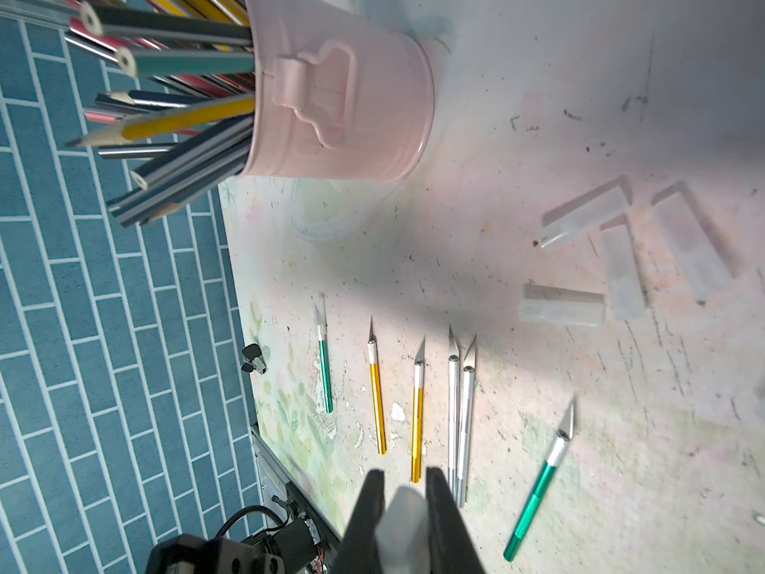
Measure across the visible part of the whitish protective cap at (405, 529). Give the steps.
True span ~ 1.2 cm
Endpoints: (374, 531), (428, 529)
Span in the image = sqrt((428 - 374)**2 + (531 - 529)**2) = 54 px
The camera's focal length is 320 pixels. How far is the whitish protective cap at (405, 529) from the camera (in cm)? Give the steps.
Distance from the camera = focal length * true span / span in the image = 320 * 1.2 / 54 = 7.1 cm
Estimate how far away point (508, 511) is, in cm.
23.3
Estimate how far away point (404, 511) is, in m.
0.076
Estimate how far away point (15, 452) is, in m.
0.498
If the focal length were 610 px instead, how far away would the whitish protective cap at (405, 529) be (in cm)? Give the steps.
Distance from the camera = focal length * true span / span in the image = 610 * 1.2 / 54 = 13.6 cm
